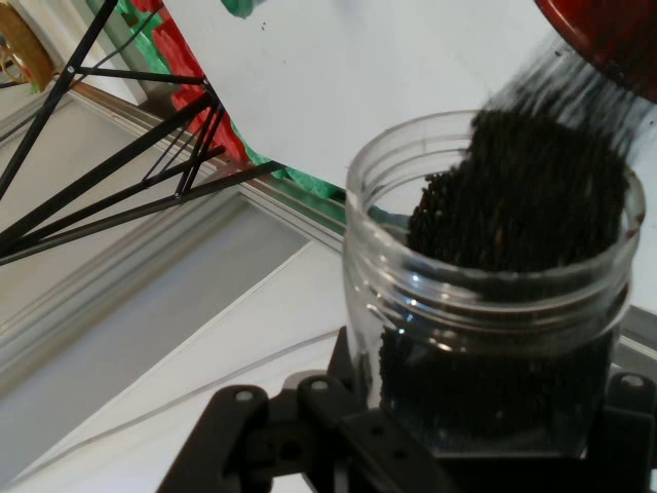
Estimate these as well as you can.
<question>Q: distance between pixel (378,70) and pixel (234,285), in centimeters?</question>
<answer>59.8 cm</answer>
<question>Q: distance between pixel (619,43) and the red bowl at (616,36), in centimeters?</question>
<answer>0.3 cm</answer>
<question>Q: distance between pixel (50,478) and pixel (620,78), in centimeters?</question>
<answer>84.9 cm</answer>
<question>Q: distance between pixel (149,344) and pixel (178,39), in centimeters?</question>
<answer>49.7 cm</answer>
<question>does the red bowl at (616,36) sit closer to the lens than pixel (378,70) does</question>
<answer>Yes</answer>
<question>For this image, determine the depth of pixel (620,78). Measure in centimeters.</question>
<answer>22.9 cm</answer>
